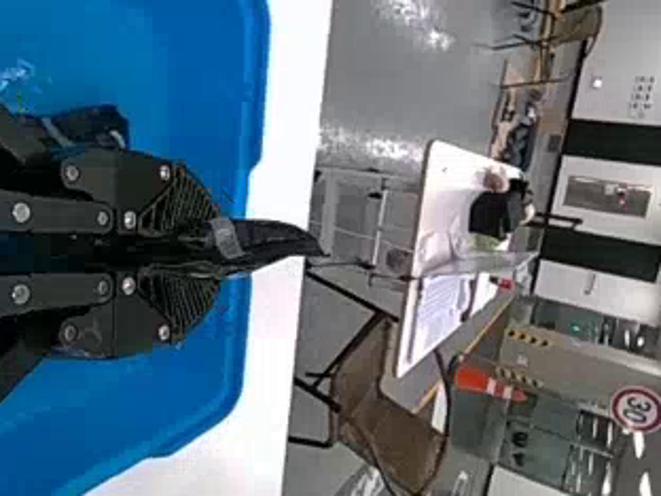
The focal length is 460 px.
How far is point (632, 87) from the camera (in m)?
7.629
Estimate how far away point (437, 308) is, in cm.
132.0
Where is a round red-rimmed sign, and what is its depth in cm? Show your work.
Position in the image: (636, 403)
Edges: (631, 431), (645, 388)
Span in the image = √((645 - 631)² + (431 - 388)²) = 45 px
Actual span ≈ 44.0 cm
Depth = focal length × actual span / span in the image = 460 × 44.0 / 45 = 449.8 cm
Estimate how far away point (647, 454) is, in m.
7.253
